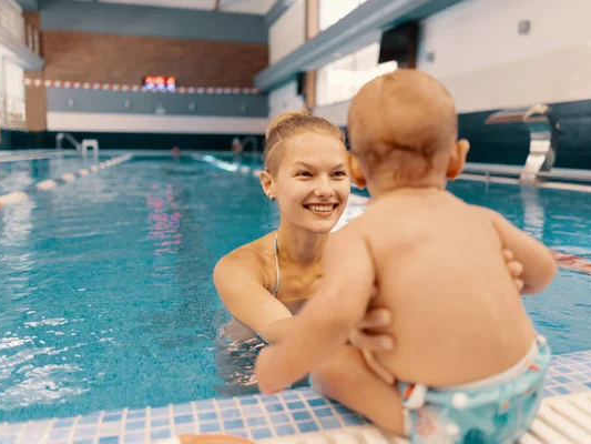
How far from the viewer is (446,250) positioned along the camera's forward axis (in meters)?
1.05

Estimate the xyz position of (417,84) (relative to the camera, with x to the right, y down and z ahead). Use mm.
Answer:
(221, -248, 1008)

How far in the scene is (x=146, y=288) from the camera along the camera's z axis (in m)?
3.45

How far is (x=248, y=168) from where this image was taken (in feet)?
48.7

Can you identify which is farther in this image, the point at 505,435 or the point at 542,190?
the point at 542,190

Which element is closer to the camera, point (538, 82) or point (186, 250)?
point (186, 250)

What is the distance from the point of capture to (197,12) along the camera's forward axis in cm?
2606

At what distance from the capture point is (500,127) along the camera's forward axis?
36.5ft

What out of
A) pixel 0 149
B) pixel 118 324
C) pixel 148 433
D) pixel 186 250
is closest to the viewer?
pixel 148 433

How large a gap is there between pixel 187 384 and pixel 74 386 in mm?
413

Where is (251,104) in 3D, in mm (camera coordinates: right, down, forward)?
(-2169, -5732, 27479)

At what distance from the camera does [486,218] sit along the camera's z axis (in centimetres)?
116

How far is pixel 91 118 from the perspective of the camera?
2553 centimetres

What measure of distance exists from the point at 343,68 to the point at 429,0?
840cm

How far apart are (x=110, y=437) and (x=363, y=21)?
13484 millimetres

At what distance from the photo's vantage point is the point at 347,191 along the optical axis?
2088 millimetres

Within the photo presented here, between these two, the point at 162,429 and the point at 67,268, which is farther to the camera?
the point at 67,268

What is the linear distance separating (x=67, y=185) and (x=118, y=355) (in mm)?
7922

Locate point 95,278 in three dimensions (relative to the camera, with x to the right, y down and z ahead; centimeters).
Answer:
(-128, 36, 363)

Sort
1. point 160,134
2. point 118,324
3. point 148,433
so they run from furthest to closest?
point 160,134, point 118,324, point 148,433

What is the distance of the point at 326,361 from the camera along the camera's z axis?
134cm

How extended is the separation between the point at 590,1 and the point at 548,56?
3.56 feet

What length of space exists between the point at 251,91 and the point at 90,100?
741 centimetres
